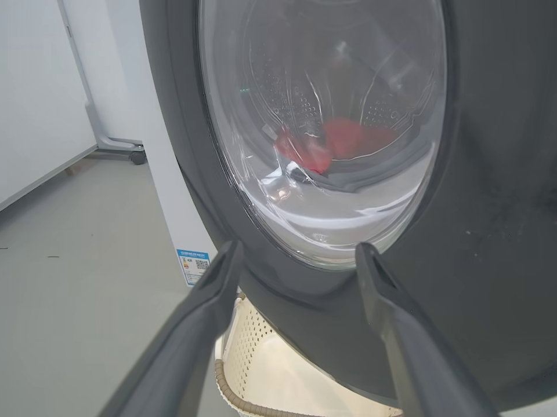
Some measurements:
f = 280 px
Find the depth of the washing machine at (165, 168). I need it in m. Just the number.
0.456
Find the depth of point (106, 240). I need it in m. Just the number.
0.801
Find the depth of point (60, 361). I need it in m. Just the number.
0.523
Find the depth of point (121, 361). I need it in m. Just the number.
0.520
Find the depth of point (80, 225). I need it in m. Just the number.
0.858
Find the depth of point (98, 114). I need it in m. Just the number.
1.162
